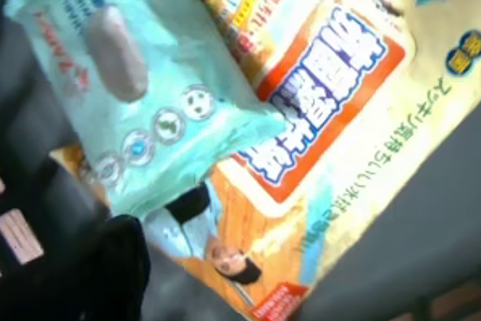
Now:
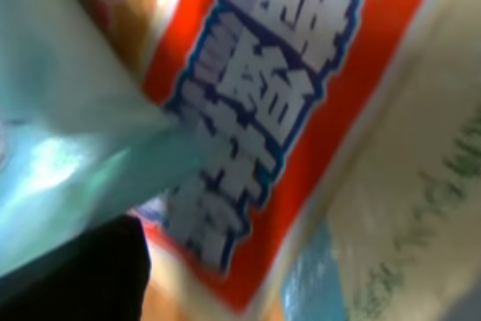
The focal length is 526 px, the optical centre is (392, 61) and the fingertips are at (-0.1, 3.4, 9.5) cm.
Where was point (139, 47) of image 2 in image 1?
[254, 76]
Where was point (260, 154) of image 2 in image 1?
[306, 131]
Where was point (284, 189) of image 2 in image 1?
[315, 148]
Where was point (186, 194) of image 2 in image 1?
[265, 146]
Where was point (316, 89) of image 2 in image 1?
[337, 107]
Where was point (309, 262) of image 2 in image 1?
[319, 181]
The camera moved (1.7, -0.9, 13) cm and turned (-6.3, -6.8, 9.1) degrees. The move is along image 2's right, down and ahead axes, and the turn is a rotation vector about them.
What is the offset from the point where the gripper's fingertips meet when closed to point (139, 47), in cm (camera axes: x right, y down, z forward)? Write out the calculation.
In image 1: (254, 76)
Lens distortion: small
Without the rotation = (254, 76) rotated by (6.3, 6.8, -9.1) degrees = (318, 35)
Parallax in x = 318 − 139 = 179 px
Pixels from centre = 318 − 392 = -74 px
Depth = (focal length × move right − pixels from centre × move ahead) / parallax = (526 × 1.7 − (-74) × 13) / 179 = (894.2 − (-962)) / 179 = 1856.2 / 179 = 10.4 cm
Right of the camera = (x − centre x) × depth / focal length = (139 − 392) × 10.4 / 526 = -5.0 cm
Down from the camera = (y − centre y) × depth / focal length = (47 − 61) × 10.4 / 526 = -0.3 cm
From the fingertips = (right, down, depth) − fingertips = (-5.0, -0.3, 10.4) − (-0.1, 3.4, 9.5) = (-4.9, -3.7, 0.9) cm
Between the fingers? no
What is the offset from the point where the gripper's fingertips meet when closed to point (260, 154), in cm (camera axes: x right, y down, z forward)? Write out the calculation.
In image 1: (306, 131)
Lens distortion: small
Without the rotation = (306, 131) rotated by (6.3, 6.8, -9.1) degrees = (377, 80)
Parallax in x = 377 − 260 = 117 px
Pixels from centre = 377 − 392 = -15 px
Depth = (focal length × move right − pixels from centre × move ahead) / parallax = (526 × 1.7 − (-15) × 13) / 117 = (894.2 − (-195)) / 117 = 1089.2 / 117 = 9.3 cm
Right of the camera = (x − centre x) × depth / focal length = (260 − 392) × 9.3 / 526 = -2.3 cm
Down from the camera = (y − centre y) × depth / focal length = (154 − 61) × 9.3 / 526 = 1.6 cm
From the fingertips = (right, down, depth) − fingertips = (-2.3, 1.6, 9.3) − (-0.1, 3.4, 9.5) = (-2.2, -1.8, -0.2) cm
Between the fingers? maybe
